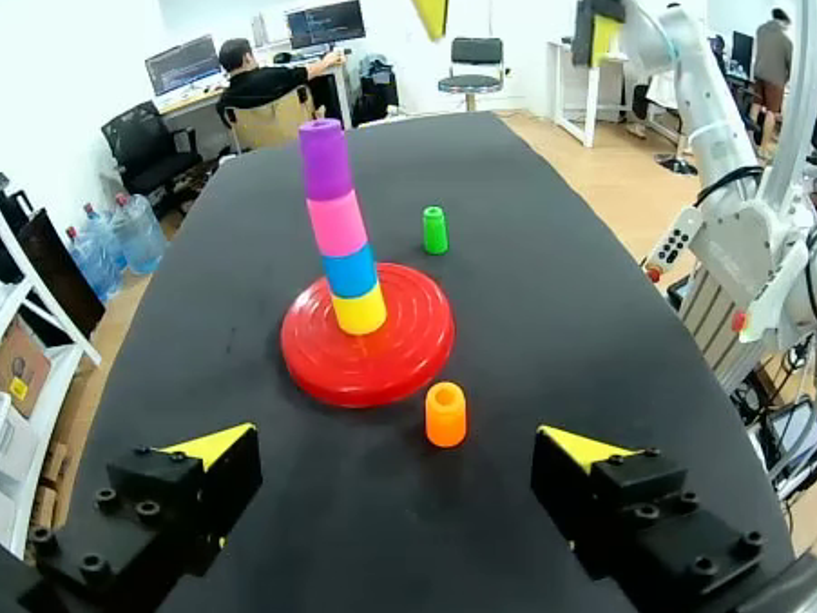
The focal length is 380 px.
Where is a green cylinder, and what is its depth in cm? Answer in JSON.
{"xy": [435, 216], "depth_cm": 43.9}
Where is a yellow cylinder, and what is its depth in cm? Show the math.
Position in the image: (359, 312)
Edges: (338, 318), (385, 305)
Apparent span = √((385 − 338)² + (318 − 305)²) = 49 px
Actual span ≈ 4.5 cm
Distance = focal length × actual span / apparent span = 380 × 4.5 / 49 = 34.9 cm
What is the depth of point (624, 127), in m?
2.817
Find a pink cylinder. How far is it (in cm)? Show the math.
Position in the image: (337, 225)
Edges: (313, 231), (361, 219)
Apparent span = √((361 − 313)² + (231 − 219)²) = 49 px
Actual span ≈ 3.8 cm
Distance = focal length × actual span / apparent span = 380 × 3.8 / 49 = 29.5 cm
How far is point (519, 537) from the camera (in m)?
0.221
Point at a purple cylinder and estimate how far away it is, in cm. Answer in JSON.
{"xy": [323, 138], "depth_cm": 24.1}
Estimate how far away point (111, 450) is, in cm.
29.8
